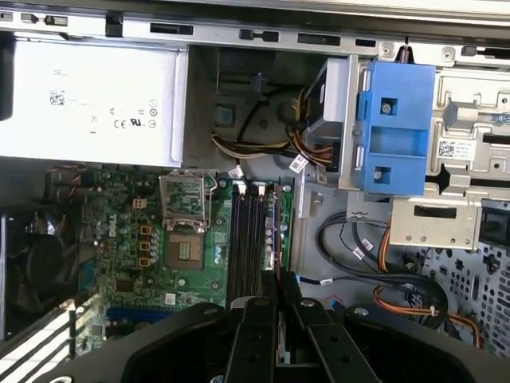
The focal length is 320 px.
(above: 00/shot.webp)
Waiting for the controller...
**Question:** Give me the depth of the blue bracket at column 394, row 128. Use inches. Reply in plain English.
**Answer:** About 7.8 inches from the camera.

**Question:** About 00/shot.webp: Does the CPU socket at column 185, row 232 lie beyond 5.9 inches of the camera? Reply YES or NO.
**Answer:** YES

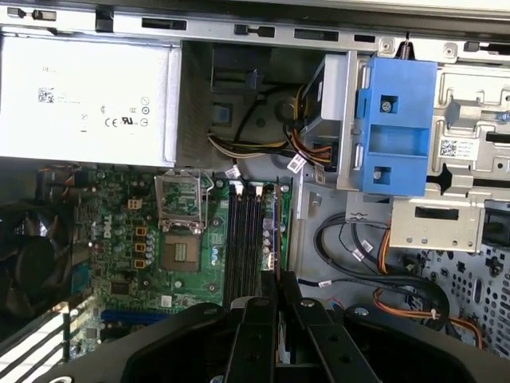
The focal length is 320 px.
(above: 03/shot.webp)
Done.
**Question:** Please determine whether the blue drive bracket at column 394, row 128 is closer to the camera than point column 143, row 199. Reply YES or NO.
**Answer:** YES

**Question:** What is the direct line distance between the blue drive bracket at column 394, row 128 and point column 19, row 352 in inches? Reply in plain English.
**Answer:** 14.6 inches or so.

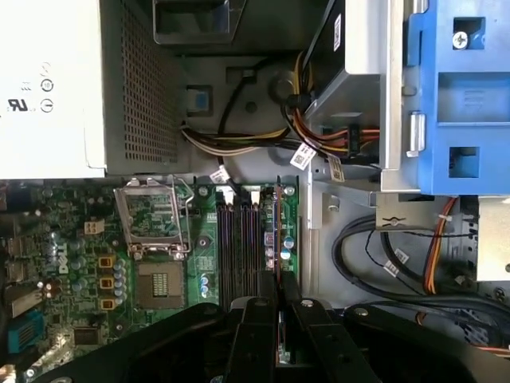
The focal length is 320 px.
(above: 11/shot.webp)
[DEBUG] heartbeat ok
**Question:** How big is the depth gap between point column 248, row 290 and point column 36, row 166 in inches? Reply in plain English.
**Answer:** About 5.7 inches.

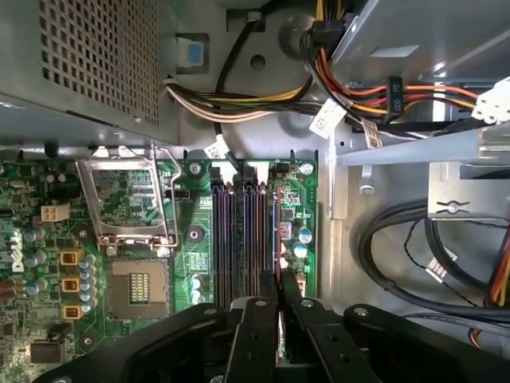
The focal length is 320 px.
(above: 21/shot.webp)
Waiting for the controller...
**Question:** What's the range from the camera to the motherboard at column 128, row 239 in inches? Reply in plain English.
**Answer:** 8.0 inches.

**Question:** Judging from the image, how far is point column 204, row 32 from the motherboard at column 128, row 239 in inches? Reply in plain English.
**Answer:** Somewhere around 5.7 inches.

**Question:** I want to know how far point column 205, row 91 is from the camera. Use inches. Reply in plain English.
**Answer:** About 8.3 inches from the camera.

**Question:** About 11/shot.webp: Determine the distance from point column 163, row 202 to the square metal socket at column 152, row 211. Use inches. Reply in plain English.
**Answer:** Best guess: 0.5 inches.

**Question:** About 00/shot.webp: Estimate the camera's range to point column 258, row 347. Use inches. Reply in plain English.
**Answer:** It's roughly 3.4 inches from the lens.

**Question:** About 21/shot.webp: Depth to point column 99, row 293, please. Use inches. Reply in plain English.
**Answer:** About 8.4 inches.

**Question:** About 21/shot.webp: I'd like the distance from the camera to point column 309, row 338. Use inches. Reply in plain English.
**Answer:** Roughly 3.6 inches from the viewpoint.

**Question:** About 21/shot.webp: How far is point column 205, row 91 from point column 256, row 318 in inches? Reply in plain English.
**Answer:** Close to 6.1 inches.

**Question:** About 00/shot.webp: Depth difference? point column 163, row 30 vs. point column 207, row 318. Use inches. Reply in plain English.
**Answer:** Roughly 3.6 inches.

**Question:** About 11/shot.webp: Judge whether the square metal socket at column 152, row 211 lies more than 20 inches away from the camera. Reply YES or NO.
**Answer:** NO

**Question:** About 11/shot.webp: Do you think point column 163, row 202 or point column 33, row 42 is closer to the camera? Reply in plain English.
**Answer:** That's point column 33, row 42.

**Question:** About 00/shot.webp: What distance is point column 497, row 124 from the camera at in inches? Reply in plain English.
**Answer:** The depth is 8.2 inches.

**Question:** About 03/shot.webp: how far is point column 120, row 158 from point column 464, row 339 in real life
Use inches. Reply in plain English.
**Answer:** Around 12.5 inches, point to point.

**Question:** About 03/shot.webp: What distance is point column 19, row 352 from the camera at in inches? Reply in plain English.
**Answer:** It's about 11.4 inches away.

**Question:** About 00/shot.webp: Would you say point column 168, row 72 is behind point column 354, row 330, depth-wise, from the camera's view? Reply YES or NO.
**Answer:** YES

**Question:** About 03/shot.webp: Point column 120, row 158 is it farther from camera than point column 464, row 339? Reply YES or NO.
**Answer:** NO

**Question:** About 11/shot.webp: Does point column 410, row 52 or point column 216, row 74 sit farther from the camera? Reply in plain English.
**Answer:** It would be point column 216, row 74.

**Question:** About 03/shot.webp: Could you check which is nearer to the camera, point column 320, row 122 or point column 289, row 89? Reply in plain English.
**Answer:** It's point column 320, row 122.

